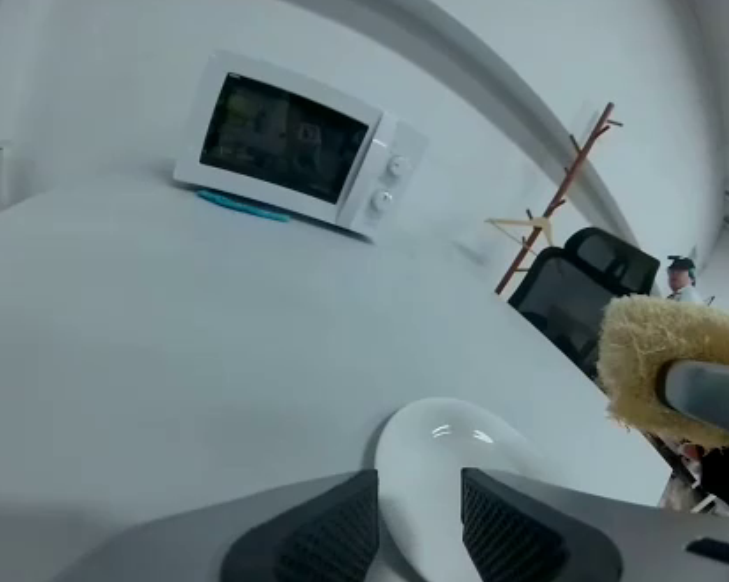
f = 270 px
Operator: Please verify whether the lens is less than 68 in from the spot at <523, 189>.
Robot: Yes
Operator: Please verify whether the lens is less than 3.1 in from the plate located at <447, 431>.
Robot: No
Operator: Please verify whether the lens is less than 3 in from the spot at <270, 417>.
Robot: No
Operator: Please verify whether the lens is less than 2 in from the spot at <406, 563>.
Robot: No
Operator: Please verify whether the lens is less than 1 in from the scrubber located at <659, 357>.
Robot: No
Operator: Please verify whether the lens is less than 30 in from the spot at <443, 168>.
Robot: No
